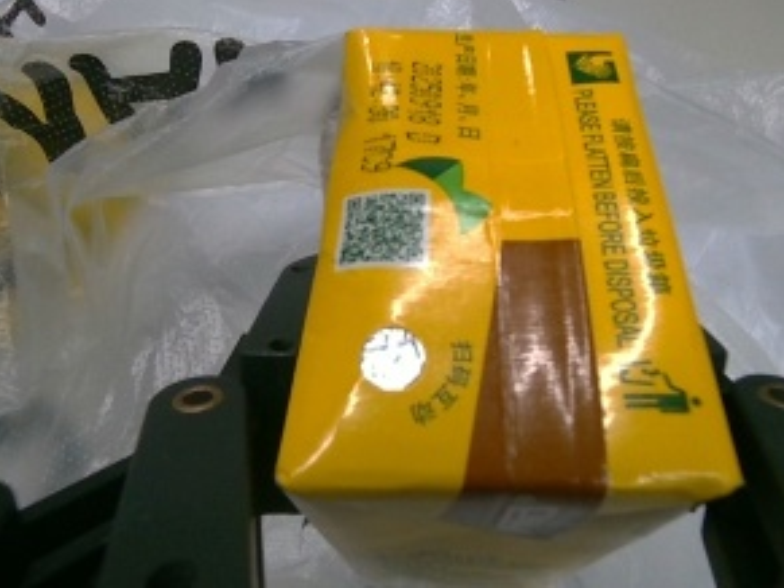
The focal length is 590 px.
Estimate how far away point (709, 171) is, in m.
0.199
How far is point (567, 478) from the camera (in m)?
0.060
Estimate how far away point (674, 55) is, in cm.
21.4
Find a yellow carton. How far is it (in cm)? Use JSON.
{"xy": [507, 432], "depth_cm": 6.2}
